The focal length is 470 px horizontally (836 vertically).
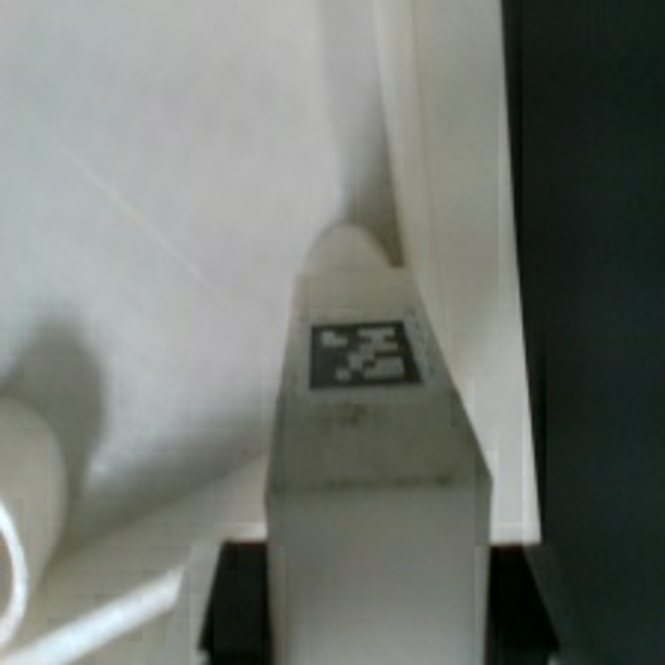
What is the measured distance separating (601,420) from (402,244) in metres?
0.081

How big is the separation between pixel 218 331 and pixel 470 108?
8.4cm

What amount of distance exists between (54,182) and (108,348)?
32 mm

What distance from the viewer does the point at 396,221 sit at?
0.477ft

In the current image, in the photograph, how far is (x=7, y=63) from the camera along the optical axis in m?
0.131

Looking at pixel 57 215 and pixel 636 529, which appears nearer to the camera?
pixel 57 215

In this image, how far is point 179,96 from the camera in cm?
13.6

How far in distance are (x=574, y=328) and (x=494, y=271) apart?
5.1cm

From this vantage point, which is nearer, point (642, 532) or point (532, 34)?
point (532, 34)

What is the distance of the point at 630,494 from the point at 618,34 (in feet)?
0.300

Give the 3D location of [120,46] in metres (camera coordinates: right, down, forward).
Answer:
(-0.061, -0.044, 0.132)

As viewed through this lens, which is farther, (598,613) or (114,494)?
(598,613)

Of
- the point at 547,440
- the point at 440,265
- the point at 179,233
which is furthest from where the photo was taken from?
the point at 547,440

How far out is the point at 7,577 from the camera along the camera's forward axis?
0.464ft

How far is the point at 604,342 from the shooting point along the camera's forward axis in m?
0.159

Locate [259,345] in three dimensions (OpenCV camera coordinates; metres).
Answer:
(-0.025, 0.003, 0.151)

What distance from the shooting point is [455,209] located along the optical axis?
120 millimetres

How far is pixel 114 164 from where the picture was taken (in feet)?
0.454

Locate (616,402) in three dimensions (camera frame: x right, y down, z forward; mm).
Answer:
(97, 15, 163)

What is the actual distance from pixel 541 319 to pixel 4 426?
16.8cm

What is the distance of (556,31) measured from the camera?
0.139 meters

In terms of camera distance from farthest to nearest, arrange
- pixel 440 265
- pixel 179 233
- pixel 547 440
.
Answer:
1. pixel 547 440
2. pixel 179 233
3. pixel 440 265

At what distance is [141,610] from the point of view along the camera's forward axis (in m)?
0.140
